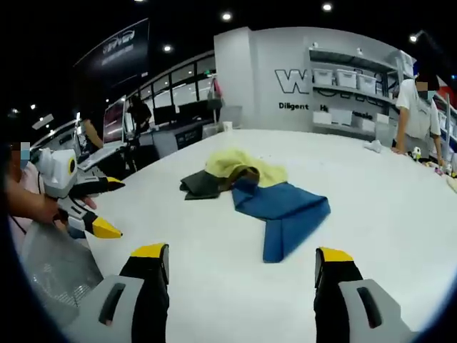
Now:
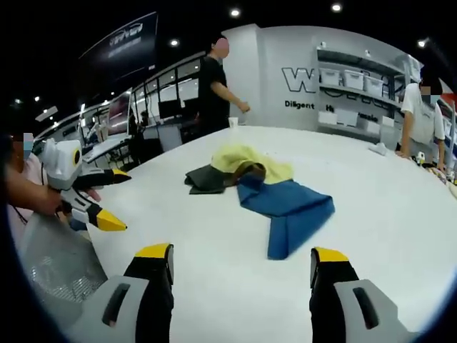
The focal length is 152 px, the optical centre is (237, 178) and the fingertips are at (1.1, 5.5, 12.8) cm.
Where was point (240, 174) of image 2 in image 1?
[234, 179]
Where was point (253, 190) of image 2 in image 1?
[248, 194]
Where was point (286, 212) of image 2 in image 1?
[281, 215]
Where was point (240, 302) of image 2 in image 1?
[237, 305]
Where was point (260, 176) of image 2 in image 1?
[255, 179]
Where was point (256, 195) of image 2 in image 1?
[250, 199]
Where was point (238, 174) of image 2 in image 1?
[232, 179]
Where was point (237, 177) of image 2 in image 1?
[231, 182]
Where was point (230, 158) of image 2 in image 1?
[224, 163]
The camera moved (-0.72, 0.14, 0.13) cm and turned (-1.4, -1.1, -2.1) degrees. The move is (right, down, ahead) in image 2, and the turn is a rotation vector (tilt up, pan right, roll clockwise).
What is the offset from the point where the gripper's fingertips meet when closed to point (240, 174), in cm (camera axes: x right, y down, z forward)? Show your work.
In image 1: (234, 179)
Lens distortion: small
Without the rotation = (234, 179) rotated by (1.4, 1.1, 2.1) degrees = (237, 175)
Disparity in x = 237 − 240 = -3 px, too small to triangulate
Depth ≈ 37.0 cm
Right of the camera = (x − centre x) × depth / focal length = (240 − 237) × 37.0 / 152 = 0.7 cm
Down from the camera = (y − centre y) × depth / focal length = (174 − 178) × 37.0 / 152 = -1.0 cm
From the fingertips = (right, down, depth) − fingertips = (0.7, -1.0, 37.0) − (1.1, 5.5, 12.8) = (-0.4, -6.5, 24.2) cm
Is that point where the fingertips would close? no
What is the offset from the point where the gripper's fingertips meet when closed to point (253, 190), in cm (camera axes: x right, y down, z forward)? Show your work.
In image 1: (248, 194)
Lens distortion: small
Without the rotation = (248, 194) rotated by (1.4, 1.1, 2.1) degrees = (250, 191)
Disparity in x = 250 − 253 = -3 px, too small to triangulate
Depth ≈ 34.6 cm
Right of the camera ≈ 3.8 cm
Down from the camera ≈ 2.6 cm
From the fingertips = (right, down, depth) − fingertips = (3.8, 2.6, 34.6) − (1.1, 5.5, 12.8) = (2.7, -2.9, 21.8) cm
Is that point where the fingertips would close? no
